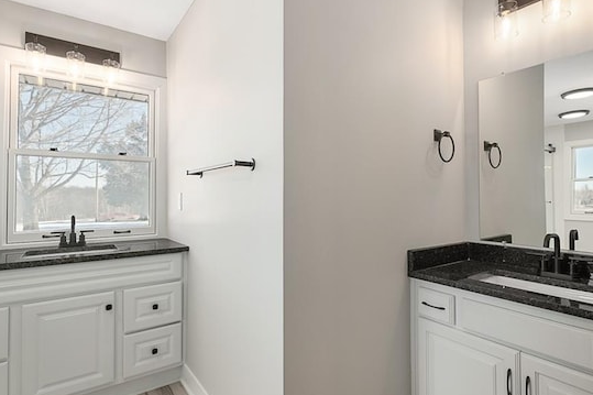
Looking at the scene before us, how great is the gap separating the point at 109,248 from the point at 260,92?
1664 millimetres

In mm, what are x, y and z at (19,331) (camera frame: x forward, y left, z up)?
(1811, 1516, -732)

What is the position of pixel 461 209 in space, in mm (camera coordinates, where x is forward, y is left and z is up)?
(2166, -1038, -73)

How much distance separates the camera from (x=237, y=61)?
5.45 ft

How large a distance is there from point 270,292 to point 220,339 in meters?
0.65

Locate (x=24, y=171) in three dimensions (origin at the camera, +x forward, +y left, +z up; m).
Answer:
(2.27, 1.89, 0.18)

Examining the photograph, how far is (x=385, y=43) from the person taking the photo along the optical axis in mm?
1720

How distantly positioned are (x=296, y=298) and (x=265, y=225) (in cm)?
33

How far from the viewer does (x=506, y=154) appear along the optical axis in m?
2.07

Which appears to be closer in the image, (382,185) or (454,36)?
(382,185)

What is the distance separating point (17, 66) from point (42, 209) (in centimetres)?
99

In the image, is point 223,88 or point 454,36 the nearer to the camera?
point 223,88

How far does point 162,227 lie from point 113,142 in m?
0.78

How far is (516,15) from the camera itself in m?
1.96

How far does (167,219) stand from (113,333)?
0.96 meters

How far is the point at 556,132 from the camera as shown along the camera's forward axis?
6.09ft

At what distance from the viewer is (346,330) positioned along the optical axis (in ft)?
5.07

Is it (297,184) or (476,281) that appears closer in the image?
(297,184)

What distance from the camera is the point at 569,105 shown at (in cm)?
180

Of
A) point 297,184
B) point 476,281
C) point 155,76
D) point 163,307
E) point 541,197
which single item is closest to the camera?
point 297,184

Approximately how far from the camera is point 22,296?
1823 mm

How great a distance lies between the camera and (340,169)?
1.52 meters

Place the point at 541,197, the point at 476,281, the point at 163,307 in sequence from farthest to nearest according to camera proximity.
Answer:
1. the point at 163,307
2. the point at 541,197
3. the point at 476,281
